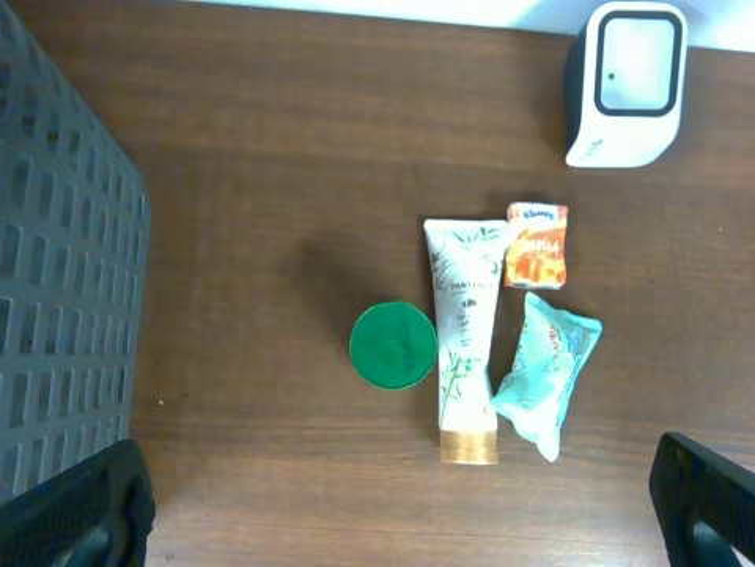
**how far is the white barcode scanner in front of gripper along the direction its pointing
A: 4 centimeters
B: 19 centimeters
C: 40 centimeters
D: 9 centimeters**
C

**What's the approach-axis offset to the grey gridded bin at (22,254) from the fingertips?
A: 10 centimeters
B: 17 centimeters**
B

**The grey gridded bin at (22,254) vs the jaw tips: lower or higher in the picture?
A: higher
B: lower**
A

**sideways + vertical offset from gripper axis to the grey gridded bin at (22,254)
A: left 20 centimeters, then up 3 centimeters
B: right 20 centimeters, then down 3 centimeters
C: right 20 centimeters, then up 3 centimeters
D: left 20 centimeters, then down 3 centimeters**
D

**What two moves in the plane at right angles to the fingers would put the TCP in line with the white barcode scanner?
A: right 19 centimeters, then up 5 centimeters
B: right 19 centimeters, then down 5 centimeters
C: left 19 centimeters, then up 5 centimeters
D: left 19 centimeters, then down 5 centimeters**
A

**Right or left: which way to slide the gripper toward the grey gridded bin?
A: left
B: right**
A

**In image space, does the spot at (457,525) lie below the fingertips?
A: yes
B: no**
A

